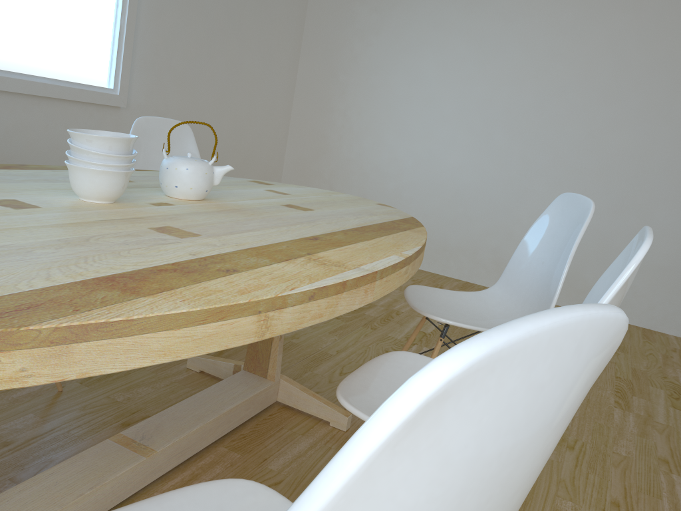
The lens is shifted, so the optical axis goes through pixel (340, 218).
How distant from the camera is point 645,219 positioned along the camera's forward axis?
3.95m

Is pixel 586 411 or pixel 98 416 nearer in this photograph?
pixel 98 416

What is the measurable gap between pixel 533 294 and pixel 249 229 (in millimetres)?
1067

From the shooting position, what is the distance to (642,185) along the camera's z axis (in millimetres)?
3940

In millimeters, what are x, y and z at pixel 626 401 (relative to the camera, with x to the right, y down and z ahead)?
(1280, 819, 2632)

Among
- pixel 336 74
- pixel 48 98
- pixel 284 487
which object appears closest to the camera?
pixel 284 487

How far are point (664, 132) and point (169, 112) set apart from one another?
3219 mm

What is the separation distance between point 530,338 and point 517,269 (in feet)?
6.11

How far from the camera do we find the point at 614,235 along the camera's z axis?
4.03 meters

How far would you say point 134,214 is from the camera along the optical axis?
128cm

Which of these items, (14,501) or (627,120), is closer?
(14,501)

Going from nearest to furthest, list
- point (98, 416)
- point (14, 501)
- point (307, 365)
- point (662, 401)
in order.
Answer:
point (14, 501)
point (98, 416)
point (307, 365)
point (662, 401)

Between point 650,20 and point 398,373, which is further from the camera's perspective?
point 650,20

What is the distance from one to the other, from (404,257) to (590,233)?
10.6ft

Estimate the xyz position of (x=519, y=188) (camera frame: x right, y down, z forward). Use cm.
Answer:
(130, -22, 429)

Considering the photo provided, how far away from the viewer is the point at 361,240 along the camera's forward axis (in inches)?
55.8

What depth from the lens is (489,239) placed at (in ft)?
14.4

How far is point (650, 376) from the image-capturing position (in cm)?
302

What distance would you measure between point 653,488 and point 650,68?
2.89 meters

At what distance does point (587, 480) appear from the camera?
191 centimetres

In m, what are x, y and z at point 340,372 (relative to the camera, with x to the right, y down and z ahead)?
(0.00, 0.64, 2.43)

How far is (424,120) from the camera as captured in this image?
15.0 feet

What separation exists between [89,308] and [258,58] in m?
4.01
